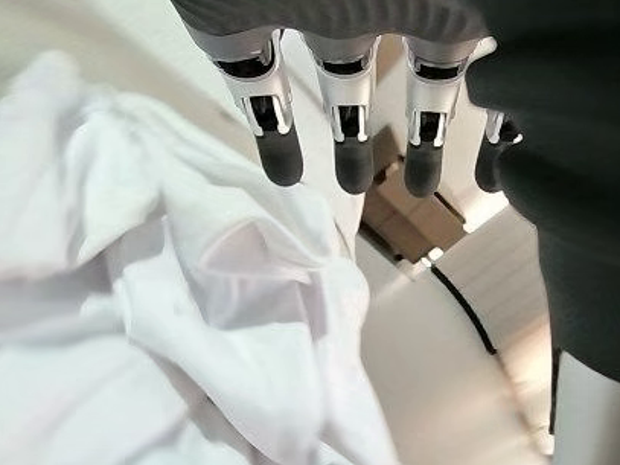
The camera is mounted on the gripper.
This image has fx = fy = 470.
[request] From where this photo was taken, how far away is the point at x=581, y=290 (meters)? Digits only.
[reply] 0.058
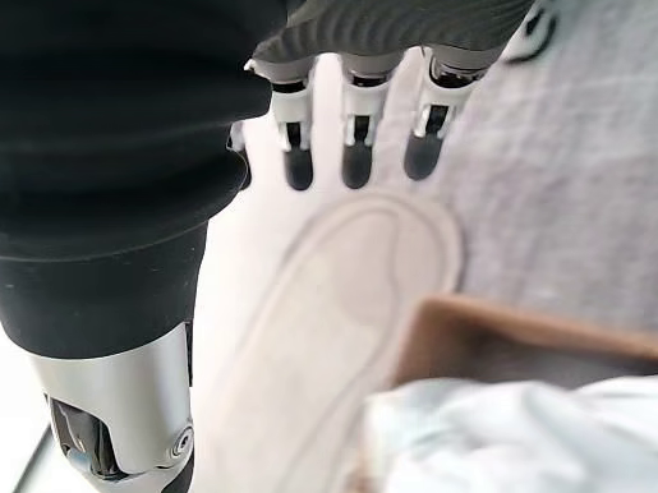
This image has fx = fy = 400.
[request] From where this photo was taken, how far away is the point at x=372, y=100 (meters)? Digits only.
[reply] 0.146
